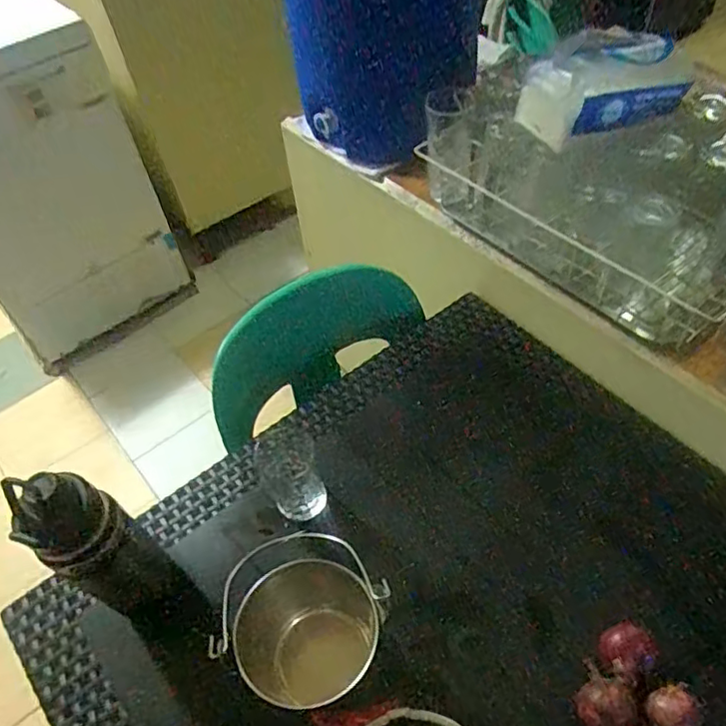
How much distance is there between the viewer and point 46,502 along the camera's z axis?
48.2 cm

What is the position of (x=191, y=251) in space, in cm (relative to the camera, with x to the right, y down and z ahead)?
(-60.2, -38.8, 216.1)

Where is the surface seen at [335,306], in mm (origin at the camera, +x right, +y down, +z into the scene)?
(-42, -85, 922)

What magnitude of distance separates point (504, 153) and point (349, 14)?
0.287 metres

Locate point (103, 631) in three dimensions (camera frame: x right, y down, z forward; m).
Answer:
(-0.301, 0.312, 0.679)

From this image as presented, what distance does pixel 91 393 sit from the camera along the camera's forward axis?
2.009 meters

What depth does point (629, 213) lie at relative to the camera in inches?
29.68

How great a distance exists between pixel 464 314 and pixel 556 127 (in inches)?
11.51

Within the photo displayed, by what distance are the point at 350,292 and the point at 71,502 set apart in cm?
53.2

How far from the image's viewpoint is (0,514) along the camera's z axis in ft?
6.336

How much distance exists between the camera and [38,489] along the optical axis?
0.479 metres

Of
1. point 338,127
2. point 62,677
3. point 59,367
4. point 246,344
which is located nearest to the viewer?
point 62,677

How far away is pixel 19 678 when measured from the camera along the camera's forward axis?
1361 mm

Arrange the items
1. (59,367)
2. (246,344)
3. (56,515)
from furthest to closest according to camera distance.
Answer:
(59,367), (246,344), (56,515)

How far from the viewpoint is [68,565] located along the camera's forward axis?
51.8 cm

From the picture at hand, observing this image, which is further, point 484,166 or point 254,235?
point 254,235

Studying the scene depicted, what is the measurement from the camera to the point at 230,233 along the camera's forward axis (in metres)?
2.191

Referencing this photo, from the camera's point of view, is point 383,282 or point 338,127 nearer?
point 383,282

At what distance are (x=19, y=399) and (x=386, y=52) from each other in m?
1.610

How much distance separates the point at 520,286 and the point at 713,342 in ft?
0.971

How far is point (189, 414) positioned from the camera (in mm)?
1742

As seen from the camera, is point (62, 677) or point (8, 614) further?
point (8, 614)

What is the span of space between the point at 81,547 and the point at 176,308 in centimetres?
166.8
